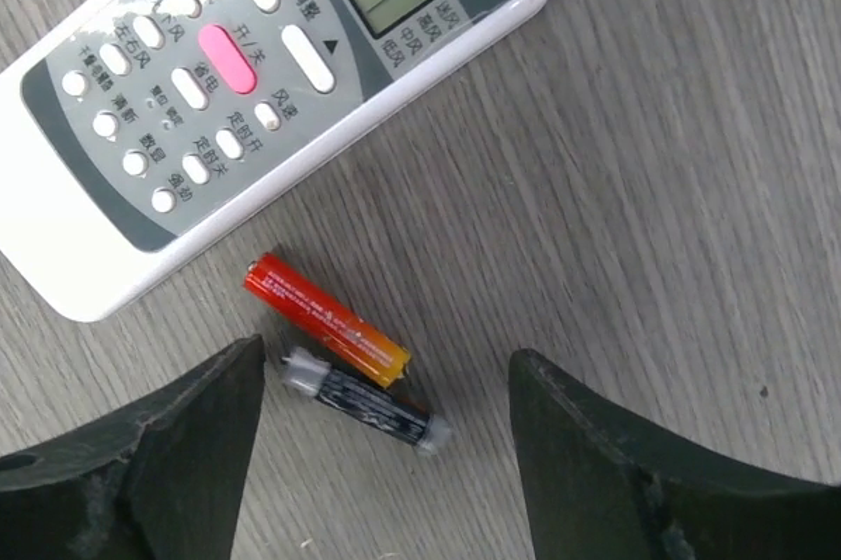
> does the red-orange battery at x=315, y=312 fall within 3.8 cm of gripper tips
yes
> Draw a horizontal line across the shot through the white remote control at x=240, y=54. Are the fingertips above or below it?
below
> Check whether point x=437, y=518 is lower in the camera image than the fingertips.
yes
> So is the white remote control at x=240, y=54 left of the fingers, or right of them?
left
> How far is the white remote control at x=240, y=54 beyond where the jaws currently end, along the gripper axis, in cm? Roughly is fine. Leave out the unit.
3
